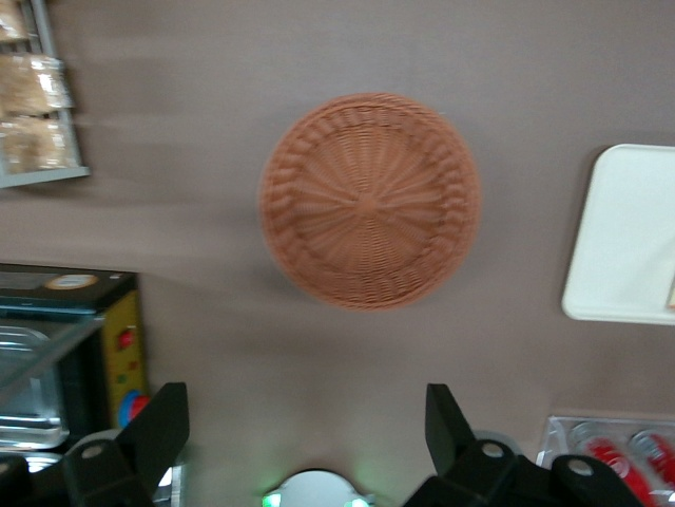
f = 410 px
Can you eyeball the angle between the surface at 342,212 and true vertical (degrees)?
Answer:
About 88 degrees
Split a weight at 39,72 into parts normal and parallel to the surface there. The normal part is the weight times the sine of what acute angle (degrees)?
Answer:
About 84 degrees
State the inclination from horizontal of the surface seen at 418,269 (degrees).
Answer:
About 44 degrees
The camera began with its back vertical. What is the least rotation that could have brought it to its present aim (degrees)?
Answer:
About 73 degrees
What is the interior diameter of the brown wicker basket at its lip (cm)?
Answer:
About 27.5 centimetres
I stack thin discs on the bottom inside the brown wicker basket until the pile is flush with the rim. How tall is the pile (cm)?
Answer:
About 4.8 centimetres
